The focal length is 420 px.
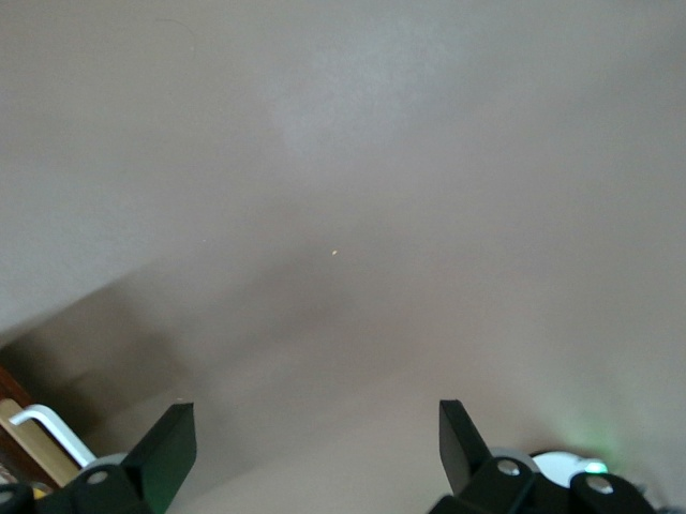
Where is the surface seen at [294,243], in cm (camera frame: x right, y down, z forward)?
(-6.8, -2.0, 55.2)

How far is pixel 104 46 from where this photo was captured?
1.575 ft

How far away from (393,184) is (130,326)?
0.41 m

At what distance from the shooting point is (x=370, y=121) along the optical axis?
1.690ft

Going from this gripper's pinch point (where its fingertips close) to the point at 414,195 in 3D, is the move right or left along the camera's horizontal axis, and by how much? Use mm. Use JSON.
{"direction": "right", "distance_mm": 100}

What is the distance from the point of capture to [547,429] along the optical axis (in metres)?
0.65

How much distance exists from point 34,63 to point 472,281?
60.7 cm

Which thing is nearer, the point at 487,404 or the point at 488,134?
the point at 488,134

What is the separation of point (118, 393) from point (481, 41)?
0.68 metres

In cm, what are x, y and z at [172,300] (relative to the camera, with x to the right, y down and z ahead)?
(-23.8, 5.7, 56.6)

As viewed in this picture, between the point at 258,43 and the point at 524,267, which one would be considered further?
the point at 524,267

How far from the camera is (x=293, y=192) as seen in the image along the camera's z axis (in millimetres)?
535

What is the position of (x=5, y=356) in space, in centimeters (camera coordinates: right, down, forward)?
(-47.7, 13.7, 57.7)

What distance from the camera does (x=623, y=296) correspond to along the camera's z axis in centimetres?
59.3

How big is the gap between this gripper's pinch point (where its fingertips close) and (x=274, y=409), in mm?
493

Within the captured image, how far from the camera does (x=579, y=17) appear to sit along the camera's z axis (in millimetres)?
493

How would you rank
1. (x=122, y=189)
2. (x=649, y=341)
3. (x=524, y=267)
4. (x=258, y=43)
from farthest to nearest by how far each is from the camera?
(x=649, y=341) → (x=524, y=267) → (x=122, y=189) → (x=258, y=43)

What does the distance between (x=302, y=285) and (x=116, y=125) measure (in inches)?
12.03

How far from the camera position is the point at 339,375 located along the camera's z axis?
1.991ft

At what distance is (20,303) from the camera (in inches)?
21.97

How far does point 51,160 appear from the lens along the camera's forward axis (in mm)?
511

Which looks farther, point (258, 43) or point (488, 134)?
point (488, 134)

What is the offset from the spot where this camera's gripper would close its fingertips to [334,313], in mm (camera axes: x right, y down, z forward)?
(-4, 16, 417)

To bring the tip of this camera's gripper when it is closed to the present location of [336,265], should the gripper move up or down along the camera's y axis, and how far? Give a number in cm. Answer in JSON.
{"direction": "up", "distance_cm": 5.1}

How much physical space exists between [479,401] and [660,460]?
0.34m

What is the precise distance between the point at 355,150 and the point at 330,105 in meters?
0.06

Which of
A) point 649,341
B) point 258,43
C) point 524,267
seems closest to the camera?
point 258,43
